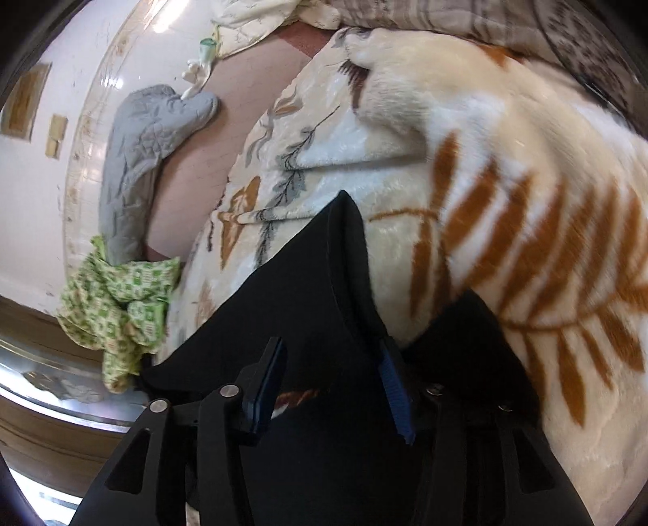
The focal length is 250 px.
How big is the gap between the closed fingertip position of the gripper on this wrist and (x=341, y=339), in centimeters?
1.0

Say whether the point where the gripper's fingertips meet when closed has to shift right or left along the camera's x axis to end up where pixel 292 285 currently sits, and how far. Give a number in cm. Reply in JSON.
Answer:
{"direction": "left", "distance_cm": 2.8}

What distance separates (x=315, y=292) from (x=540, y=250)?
12.7 cm

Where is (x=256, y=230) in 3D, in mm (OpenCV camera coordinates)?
(-85, -56, 274)

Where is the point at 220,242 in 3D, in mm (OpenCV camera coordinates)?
(-174, -58, 366)

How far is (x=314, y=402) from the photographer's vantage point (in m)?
0.141

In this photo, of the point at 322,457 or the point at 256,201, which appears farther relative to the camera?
the point at 256,201

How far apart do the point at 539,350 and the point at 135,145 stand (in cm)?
63.8

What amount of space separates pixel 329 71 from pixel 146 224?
1.919 feet

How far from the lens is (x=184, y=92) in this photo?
35.9 cm

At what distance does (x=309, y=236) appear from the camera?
174mm

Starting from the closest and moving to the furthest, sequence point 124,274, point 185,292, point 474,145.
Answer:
point 474,145, point 185,292, point 124,274

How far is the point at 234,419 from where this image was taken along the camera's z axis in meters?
0.068

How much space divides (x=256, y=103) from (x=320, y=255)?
0.434 m

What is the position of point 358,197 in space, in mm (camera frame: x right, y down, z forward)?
(18, -53, 156)

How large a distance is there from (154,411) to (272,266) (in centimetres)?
14.9

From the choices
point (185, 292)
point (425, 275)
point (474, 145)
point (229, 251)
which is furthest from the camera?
point (185, 292)

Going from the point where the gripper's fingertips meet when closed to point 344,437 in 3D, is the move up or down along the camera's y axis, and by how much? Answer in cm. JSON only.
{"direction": "down", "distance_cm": 5.1}

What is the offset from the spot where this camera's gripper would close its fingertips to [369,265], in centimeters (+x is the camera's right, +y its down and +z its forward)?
(2.1, -4.4, 1.0)

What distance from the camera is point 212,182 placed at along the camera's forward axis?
0.493 meters

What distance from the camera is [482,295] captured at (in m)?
0.078

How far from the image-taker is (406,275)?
11.9cm

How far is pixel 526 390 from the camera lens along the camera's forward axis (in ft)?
0.199

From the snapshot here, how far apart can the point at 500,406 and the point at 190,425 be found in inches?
4.16

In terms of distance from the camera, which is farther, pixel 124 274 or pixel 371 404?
pixel 124 274

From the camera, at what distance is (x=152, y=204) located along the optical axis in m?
0.498

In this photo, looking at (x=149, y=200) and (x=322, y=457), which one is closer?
(x=322, y=457)
